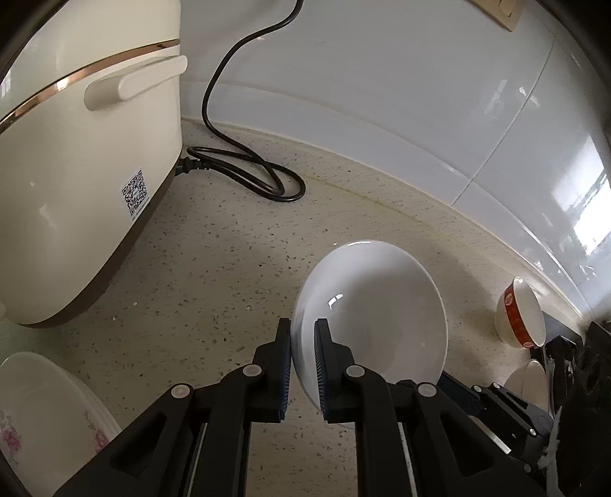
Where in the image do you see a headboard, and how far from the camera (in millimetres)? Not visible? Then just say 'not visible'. not visible
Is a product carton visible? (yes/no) No
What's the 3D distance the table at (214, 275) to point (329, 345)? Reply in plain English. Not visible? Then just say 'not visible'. roughly 125 mm
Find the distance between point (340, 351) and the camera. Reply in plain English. Close to 88 mm.
